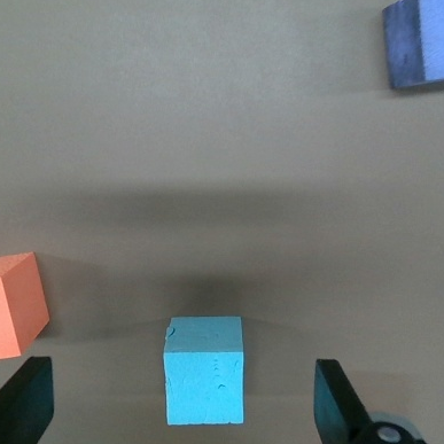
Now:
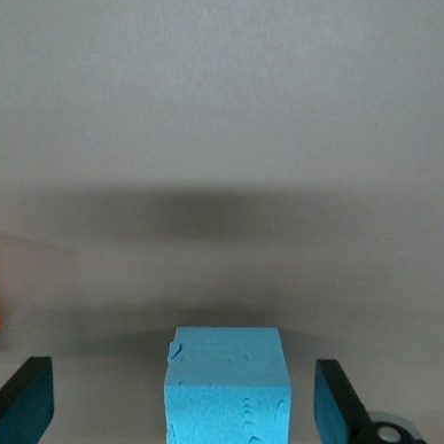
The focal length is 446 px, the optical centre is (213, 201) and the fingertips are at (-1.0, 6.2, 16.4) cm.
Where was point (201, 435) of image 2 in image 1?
[187, 384]
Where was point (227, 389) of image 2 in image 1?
[203, 354]
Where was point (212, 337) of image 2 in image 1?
[195, 323]
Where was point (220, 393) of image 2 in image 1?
[199, 357]
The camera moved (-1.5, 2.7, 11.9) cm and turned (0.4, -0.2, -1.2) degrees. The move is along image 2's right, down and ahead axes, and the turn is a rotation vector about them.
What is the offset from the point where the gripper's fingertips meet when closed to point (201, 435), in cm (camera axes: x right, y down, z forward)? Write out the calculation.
In image 1: (187, 384)
Lens distortion: small
With the camera's turn undone = (187, 384) rotated by (-0.4, 0.2, 1.2) degrees = (185, 387)
Disparity in y = 387 − 435 = -48 px
Pixels from centre = 387 − 201 = 186 px
Depth = (focal length × move down − pixels from centre × move ahead) ÷ disparity = (446 × 2.7 − 186 × 11.9) ÷ (-48) = (1204.2 − 2213.4) ÷ (-48) = -1009.2 ÷ (-48) = 21.0 cm
Right of the camera = (x − centre x) × depth ÷ focal length = (201 − 213) × 21.0 ÷ 446 = -0.6 cm
Down from the camera = (y − centre y) × depth ÷ focal length = (435 − 201) × 21.0 ÷ 446 = 11.0 cm
Offset = (right, down, depth) − fingertips = (-0.6, 11.0, 21.0) − (-1.0, 6.2, 16.4) = (0.4, 4.8, 4.6) cm
If I closed now, would that point be between the fingertips? no
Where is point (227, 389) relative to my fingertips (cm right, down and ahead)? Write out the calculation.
In image 1: (203, 354)
Lens distortion: small
With the camera's turn undone = (203, 354) rotated by (-0.4, 0.2, 1.2) degrees = (201, 357)
Disparity in y = 357 − 389 = -32 px
Pixels from centre = 357 − 201 = 156 px
Depth = (focal length × move down − pixels from centre × move ahead) ÷ disparity = (446 × 2.7 − 156 × 11.9) ÷ (-32) = (1204.2 − 1856.4) ÷ (-32) = -652.2 ÷ (-32) = 20.4 cm
Right of the camera = (x − centre x) × depth ÷ focal length = (227 − 213) × 20.4 ÷ 446 = 0.6 cm
Down from the camera = (y − centre y) × depth ÷ focal length = (389 − 201) × 20.4 ÷ 446 = 8.6 cm
Offset = (right, down, depth) − fingertips = (0.6, 8.6, 20.4) − (-1.0, 6.2, 16.4) = (1.6, 2.4, 4.0) cm
If I closed now, would that point be between the fingertips? no
